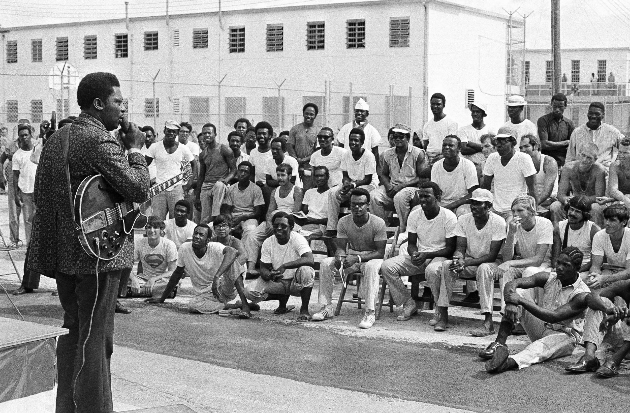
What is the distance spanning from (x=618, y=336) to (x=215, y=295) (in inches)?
178

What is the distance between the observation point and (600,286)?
761 cm

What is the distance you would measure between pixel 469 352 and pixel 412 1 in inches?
936

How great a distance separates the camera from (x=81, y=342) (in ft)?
13.6

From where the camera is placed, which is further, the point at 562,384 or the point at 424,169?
the point at 424,169

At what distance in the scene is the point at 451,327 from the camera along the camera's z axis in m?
8.52

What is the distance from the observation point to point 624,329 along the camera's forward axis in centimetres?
695

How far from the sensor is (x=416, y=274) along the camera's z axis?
897 cm

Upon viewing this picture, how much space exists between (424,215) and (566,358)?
8.31 ft

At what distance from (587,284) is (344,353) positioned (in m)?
2.53

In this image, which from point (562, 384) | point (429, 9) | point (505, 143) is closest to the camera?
point (562, 384)

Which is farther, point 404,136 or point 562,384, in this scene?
point 404,136

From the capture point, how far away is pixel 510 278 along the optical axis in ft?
26.7

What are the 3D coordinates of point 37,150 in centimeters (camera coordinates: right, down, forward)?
(-433, -88, 1201)

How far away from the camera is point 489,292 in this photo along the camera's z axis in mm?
8188

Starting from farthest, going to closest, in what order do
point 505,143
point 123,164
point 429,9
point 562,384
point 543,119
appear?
point 429,9
point 543,119
point 505,143
point 562,384
point 123,164

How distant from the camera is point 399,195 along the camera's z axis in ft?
34.4

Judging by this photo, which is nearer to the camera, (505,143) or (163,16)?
(505,143)

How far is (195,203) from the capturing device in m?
13.1

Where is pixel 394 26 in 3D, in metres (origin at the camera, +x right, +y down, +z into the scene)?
(3.07, -6.97, 29.72)

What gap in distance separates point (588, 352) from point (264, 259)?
4.04 meters

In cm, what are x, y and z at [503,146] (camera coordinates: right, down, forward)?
(235, -74, 958)

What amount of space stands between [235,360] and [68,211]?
10.7 ft
